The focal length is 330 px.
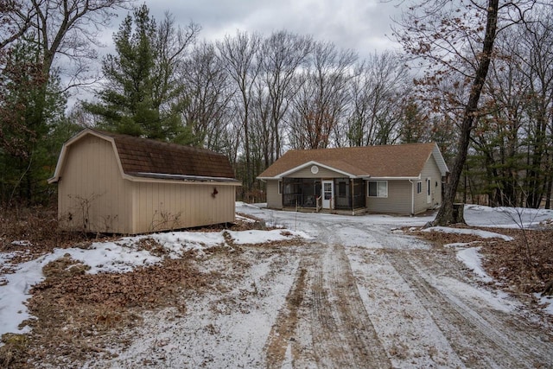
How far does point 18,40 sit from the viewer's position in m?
12.7

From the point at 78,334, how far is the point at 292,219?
1421 centimetres

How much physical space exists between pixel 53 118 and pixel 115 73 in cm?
538

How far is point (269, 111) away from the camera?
3538 cm

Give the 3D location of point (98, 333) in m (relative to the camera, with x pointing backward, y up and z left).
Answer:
(-3.72, -1.65, 1.97)

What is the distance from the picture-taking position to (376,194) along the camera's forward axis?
71.7 feet

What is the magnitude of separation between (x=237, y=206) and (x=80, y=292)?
67.7 ft

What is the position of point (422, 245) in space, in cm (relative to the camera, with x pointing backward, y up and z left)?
(-946, -174, -414)

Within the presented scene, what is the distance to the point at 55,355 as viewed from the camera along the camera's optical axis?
10.4 ft

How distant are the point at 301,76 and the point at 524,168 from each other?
21.2 meters

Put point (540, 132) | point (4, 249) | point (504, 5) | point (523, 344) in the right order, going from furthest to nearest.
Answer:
1. point (540, 132)
2. point (504, 5)
3. point (4, 249)
4. point (523, 344)

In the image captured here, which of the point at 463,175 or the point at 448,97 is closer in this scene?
the point at 448,97

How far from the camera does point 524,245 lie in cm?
758

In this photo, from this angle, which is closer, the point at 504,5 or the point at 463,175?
the point at 504,5

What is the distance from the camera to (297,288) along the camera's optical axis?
18.3 feet

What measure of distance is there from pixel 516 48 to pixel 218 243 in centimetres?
2303

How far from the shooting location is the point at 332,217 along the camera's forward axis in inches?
736

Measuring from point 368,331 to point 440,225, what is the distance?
10.3m

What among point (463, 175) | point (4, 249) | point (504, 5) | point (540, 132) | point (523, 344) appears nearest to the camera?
point (523, 344)

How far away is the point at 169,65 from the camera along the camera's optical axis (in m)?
22.8

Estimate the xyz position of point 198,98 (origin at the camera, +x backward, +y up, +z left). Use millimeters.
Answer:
(-30844, 7970, 7213)

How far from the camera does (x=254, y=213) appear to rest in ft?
65.5

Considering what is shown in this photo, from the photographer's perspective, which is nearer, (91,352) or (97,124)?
(91,352)
